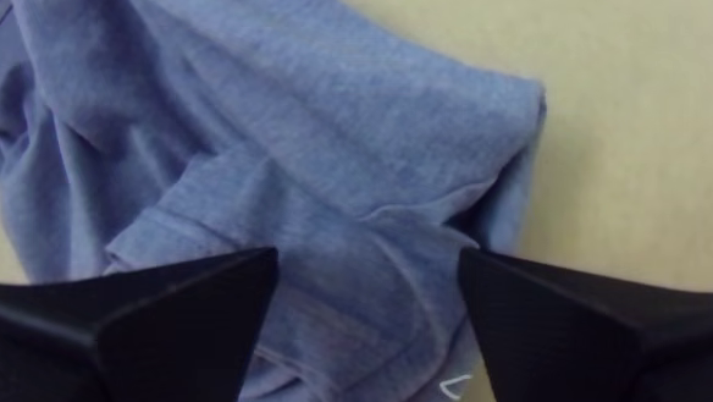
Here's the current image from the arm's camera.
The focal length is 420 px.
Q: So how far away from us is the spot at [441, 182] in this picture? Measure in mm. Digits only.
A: 106
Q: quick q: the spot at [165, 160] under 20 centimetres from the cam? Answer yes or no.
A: yes
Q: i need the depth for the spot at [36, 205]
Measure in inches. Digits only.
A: 5.8
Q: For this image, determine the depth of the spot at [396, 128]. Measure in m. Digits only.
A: 0.103
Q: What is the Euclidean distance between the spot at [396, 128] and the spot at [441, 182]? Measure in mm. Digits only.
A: 18
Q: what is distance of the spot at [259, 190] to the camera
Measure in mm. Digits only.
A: 118
